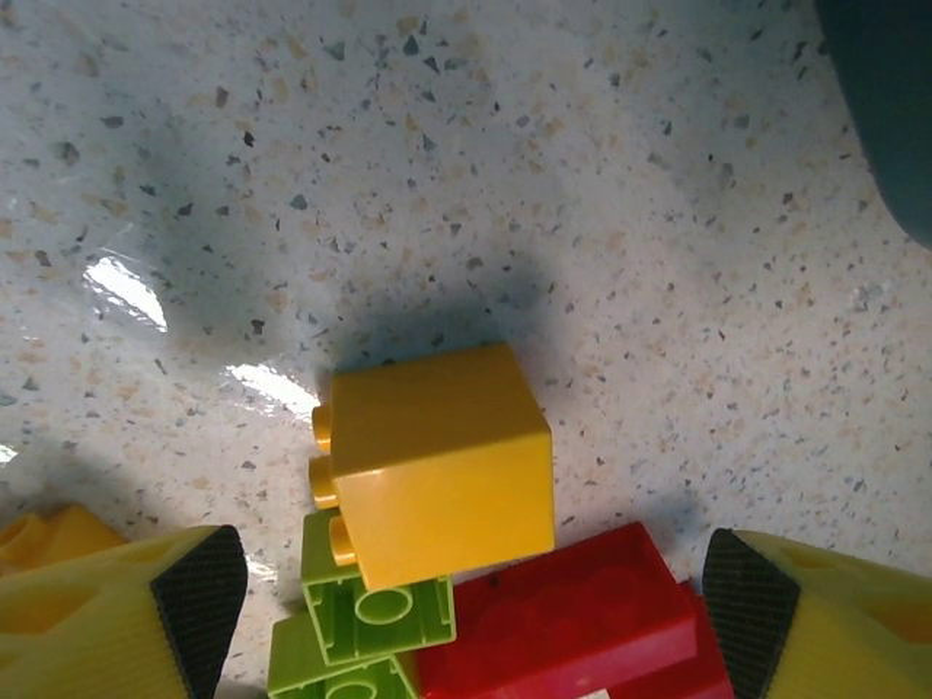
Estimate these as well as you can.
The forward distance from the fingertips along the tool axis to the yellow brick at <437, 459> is 1 cm.
